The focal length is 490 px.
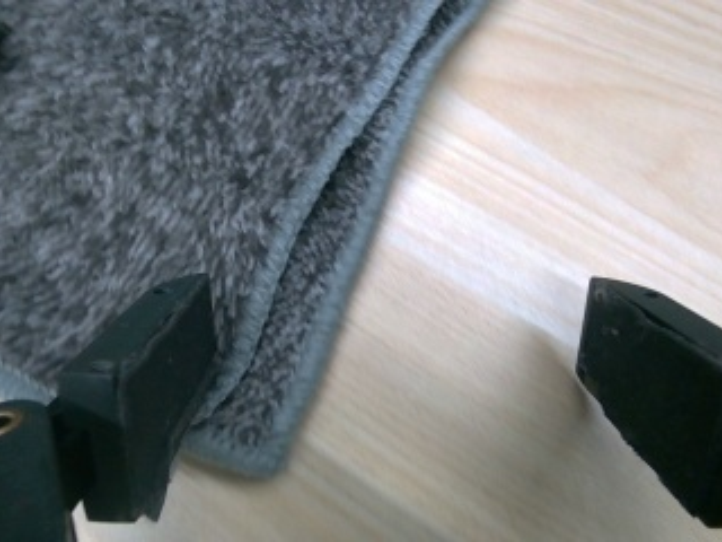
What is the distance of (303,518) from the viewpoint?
9.4cm

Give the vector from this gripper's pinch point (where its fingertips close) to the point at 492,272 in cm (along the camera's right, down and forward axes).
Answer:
(2.4, -0.6, 0.2)

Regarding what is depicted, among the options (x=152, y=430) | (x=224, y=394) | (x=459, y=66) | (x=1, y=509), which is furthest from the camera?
(x=459, y=66)

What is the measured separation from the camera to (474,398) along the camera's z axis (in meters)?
0.103

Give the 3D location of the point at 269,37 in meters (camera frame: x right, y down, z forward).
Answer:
(-0.023, -0.058, 0.121)

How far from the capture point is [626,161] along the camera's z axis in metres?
0.127

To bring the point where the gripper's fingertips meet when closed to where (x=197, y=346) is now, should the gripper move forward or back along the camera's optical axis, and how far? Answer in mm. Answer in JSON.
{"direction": "back", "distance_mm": 30}

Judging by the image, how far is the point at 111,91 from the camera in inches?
4.50

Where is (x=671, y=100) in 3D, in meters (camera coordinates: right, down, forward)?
(0.085, -0.047, 0.134)

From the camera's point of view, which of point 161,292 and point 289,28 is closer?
point 161,292

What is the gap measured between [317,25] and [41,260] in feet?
0.278

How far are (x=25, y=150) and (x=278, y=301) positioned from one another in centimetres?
6.8

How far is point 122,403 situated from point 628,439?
0.075 meters

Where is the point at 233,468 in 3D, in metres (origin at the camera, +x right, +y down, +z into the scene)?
(-0.025, 0.038, 0.094)

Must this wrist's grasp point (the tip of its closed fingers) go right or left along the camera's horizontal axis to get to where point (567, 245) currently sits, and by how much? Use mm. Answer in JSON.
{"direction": "right", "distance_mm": 42}

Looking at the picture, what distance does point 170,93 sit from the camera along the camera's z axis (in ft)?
0.374

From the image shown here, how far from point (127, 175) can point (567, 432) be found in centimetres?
10.7

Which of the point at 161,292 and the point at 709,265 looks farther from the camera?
the point at 709,265

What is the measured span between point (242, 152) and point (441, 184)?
0.049 meters

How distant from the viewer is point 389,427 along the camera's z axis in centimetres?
10.1

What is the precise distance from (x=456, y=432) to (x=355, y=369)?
24mm

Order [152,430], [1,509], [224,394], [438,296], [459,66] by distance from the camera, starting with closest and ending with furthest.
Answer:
[1,509] < [152,430] < [224,394] < [438,296] < [459,66]

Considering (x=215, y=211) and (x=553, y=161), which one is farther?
(x=553, y=161)

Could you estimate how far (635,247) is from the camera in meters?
0.117

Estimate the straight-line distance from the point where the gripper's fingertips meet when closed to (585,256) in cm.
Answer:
4.7

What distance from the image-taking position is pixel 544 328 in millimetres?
109

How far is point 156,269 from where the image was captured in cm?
9.8
